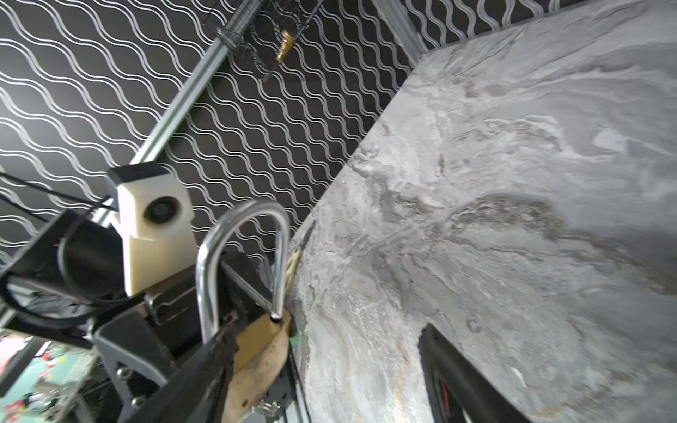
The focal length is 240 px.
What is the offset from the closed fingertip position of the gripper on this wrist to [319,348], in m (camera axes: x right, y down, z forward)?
(-0.010, 0.172, 0.300)

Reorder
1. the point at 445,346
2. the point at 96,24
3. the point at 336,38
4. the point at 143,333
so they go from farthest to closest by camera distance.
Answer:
the point at 336,38
the point at 96,24
the point at 143,333
the point at 445,346

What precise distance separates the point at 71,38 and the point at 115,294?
0.531 m

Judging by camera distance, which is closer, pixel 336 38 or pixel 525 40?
pixel 525 40

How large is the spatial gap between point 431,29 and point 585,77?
1.425 feet

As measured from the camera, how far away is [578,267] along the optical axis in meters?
0.219

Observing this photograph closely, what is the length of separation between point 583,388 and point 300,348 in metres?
0.362

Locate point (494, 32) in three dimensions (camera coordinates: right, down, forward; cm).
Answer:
(34.2, -33.1, 48.1)

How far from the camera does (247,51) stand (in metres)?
0.554

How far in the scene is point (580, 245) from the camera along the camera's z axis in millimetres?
226

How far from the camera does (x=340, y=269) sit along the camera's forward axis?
45.6cm

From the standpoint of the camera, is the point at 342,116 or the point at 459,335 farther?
the point at 342,116

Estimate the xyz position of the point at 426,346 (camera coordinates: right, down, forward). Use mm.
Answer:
(38, 50, 89)

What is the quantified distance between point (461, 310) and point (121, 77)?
0.709m

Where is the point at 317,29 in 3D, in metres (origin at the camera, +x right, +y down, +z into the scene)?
(-0.022, -0.419, 0.599)

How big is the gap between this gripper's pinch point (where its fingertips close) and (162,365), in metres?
0.090

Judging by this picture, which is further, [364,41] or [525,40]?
[364,41]

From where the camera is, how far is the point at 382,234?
1.385 ft

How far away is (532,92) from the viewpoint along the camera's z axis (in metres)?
0.345

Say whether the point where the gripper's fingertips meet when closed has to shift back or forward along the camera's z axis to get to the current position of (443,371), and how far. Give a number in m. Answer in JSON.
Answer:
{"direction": "back", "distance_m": 0.018}

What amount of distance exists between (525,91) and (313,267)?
1.542ft

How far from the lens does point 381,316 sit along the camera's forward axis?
34.2 centimetres

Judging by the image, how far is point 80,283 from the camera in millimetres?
180

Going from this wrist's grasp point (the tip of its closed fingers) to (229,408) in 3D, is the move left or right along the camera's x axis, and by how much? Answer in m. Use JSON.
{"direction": "left", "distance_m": 0.049}

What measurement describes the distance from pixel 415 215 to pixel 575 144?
0.200 meters

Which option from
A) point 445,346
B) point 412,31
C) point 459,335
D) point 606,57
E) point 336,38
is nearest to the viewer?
point 445,346

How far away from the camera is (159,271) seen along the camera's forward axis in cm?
17.3
